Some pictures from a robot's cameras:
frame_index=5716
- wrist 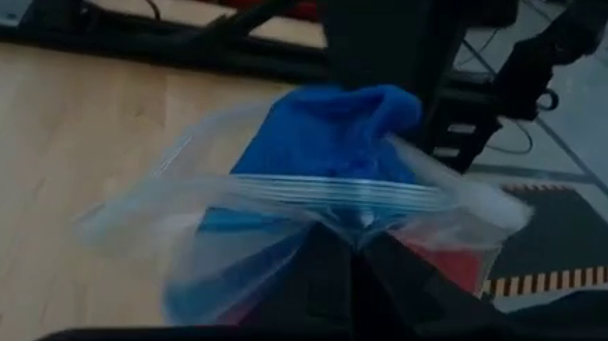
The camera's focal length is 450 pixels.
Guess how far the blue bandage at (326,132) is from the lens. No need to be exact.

Its depth is about 13 cm.

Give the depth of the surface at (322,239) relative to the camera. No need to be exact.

9 cm, roughly.

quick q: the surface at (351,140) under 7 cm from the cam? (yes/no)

No.

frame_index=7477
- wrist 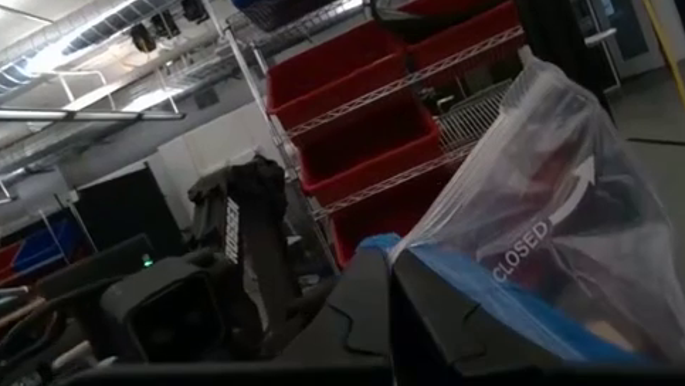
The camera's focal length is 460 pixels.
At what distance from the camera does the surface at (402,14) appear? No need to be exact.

183 cm.

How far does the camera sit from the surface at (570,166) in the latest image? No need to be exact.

About 13 cm.

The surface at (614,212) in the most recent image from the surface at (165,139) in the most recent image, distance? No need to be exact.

They're about 550 cm apart.

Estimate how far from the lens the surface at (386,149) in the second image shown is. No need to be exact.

196 cm or so.

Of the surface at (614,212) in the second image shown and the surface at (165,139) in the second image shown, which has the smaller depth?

Should be the surface at (614,212) in the second image shown.

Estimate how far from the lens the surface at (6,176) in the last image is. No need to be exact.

The surface at (6,176) in the last image sits about 484 cm away.

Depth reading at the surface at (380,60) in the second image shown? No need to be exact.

Somewhere near 179 cm.

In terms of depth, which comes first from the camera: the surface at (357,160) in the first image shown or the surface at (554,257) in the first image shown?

The surface at (357,160) in the first image shown is the nearer one.

